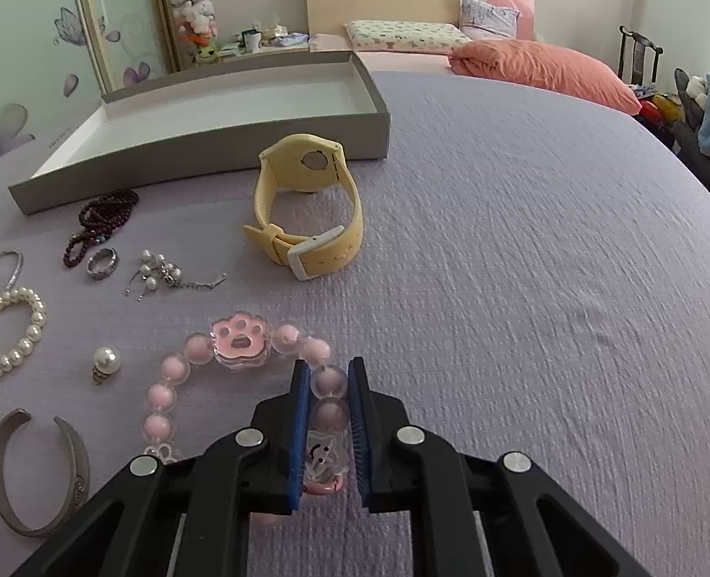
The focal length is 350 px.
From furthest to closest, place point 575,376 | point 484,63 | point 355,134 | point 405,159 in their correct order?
point 484,63, point 405,159, point 355,134, point 575,376

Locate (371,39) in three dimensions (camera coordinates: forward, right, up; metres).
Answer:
(1.402, 0.108, 1.235)

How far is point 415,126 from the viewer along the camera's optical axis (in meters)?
0.27

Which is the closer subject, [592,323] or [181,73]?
[592,323]

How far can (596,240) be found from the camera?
7.28 inches

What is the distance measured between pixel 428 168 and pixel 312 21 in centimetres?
206.2

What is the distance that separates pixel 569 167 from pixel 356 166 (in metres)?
0.18

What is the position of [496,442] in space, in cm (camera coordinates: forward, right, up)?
(11.4, 5.4, -5.8)

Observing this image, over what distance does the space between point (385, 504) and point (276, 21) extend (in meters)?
2.28

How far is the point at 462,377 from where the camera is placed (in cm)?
13.1

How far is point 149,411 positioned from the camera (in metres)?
0.12

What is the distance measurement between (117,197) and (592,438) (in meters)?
0.31

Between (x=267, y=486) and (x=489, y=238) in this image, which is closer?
(x=267, y=486)

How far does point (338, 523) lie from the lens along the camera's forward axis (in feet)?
0.32

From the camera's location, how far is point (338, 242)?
0.15 metres

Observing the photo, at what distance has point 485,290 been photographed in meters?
0.16

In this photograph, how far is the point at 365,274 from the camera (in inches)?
6.45

